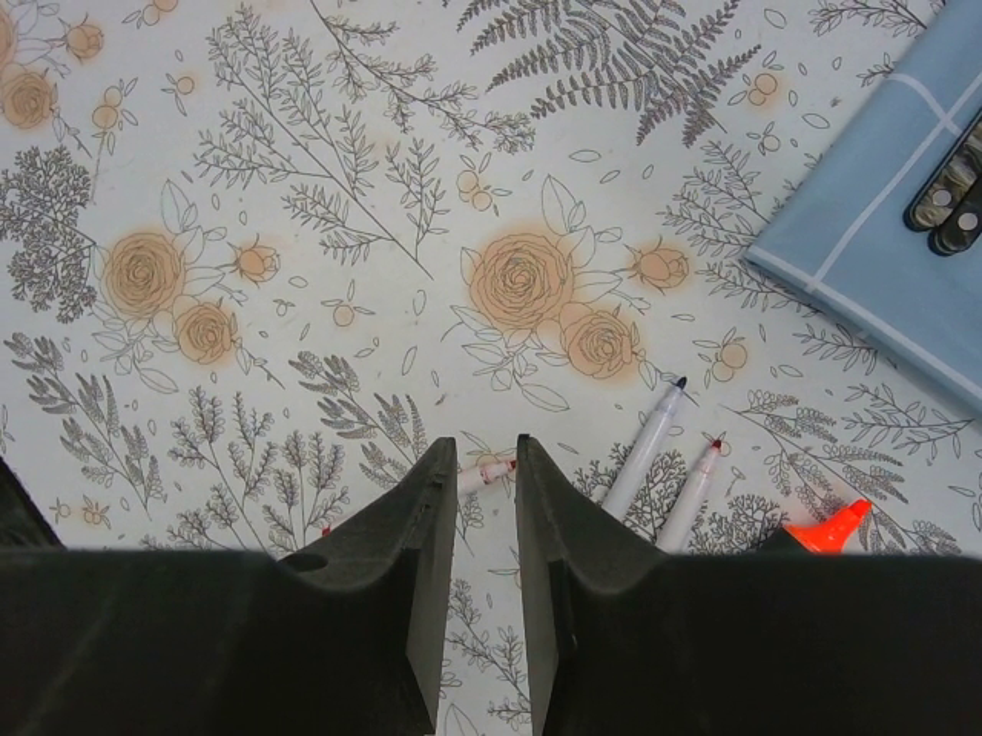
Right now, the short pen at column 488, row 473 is 9.1 cm from the gripper tips.
